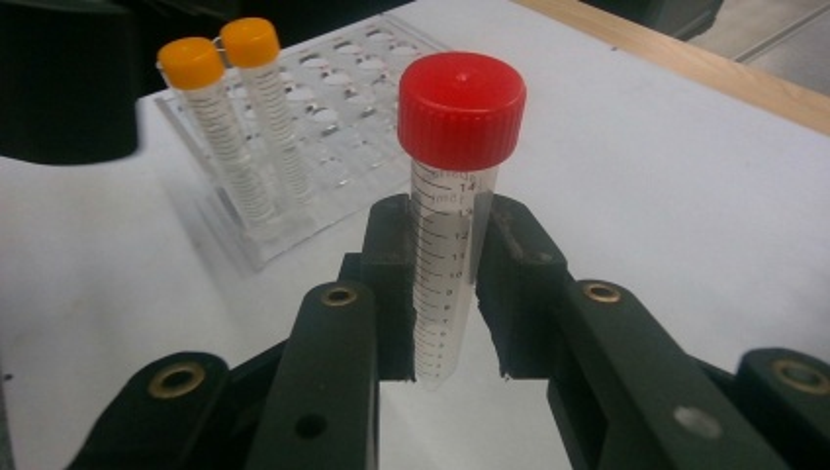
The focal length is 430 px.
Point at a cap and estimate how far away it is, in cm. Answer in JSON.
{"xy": [462, 93], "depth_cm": 6.4}
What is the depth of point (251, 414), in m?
0.064
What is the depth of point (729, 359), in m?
0.201
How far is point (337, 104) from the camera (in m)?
0.226
